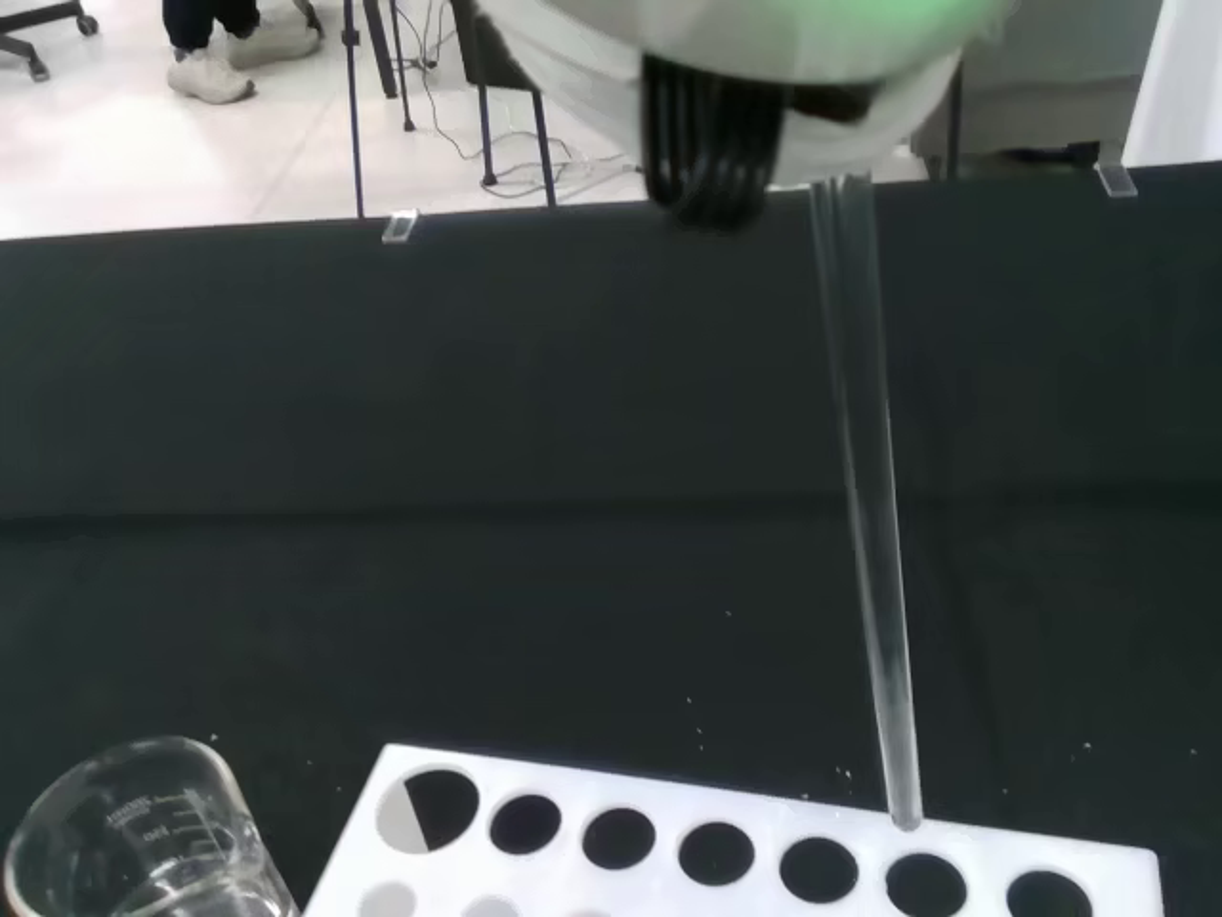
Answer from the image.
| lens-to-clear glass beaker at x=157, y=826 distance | 40 cm |
